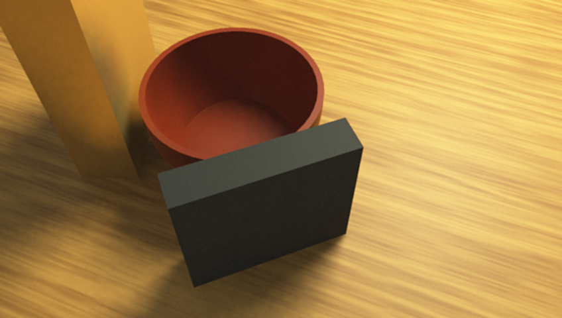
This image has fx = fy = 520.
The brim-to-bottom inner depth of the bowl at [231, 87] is 5.3 centimeters.
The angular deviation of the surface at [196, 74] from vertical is 16°.
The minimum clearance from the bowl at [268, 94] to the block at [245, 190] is 1.3 centimeters.
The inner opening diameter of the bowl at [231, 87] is 11.1 centimeters.
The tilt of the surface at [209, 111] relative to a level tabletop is 0°.
